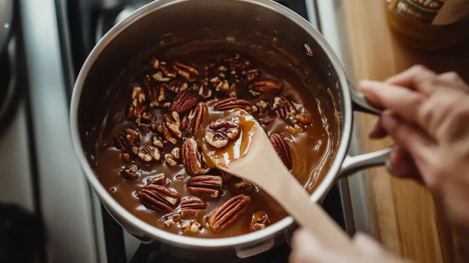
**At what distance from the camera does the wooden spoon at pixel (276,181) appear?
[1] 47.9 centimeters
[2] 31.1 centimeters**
1

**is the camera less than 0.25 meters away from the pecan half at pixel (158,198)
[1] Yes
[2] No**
2

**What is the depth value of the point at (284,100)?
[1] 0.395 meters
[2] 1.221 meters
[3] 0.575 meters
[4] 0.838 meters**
3

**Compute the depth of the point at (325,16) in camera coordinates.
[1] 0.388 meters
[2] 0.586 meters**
2

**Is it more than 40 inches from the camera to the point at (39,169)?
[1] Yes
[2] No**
2

